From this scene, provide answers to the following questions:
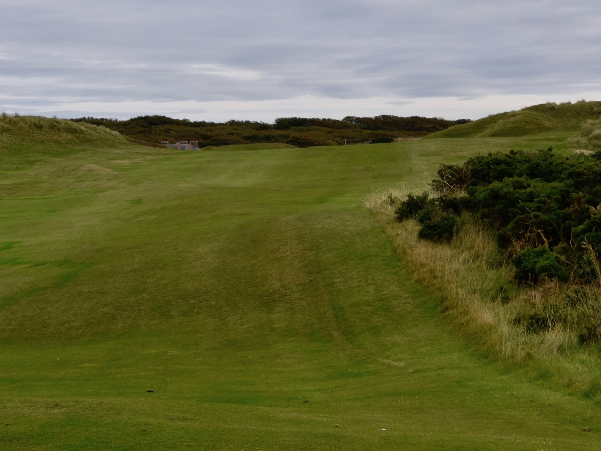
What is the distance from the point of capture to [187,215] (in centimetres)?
1602

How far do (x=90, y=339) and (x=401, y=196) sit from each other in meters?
7.28

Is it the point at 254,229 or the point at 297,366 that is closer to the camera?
the point at 297,366

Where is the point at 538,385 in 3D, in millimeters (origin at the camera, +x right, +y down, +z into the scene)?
(2195, 1487, 6648)

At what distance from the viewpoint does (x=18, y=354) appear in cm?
844

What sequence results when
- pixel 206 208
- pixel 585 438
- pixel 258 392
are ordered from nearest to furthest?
pixel 585 438 → pixel 258 392 → pixel 206 208

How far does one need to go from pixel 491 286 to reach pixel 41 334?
6.19m

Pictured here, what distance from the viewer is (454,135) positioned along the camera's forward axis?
4167 cm

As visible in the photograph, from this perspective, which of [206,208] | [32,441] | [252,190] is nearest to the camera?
[32,441]

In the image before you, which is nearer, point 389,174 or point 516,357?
point 516,357

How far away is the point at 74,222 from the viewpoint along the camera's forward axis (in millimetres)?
17370

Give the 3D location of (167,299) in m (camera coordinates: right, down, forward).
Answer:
(-1.99, 1.12, 10.27)

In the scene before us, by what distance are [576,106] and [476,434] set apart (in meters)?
38.3

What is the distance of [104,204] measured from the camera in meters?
20.2

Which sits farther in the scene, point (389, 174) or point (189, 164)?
point (189, 164)

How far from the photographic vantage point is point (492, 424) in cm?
553

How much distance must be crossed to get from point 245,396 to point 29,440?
8.19 ft

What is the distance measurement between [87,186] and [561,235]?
694 inches

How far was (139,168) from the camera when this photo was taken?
27.2 m

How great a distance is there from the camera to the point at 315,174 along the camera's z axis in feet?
77.8

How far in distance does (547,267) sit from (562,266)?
1.02 ft

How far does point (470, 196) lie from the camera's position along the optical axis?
1266 centimetres

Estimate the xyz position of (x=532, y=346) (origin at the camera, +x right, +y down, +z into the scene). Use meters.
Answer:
(2.44, 1.28, 7.55)
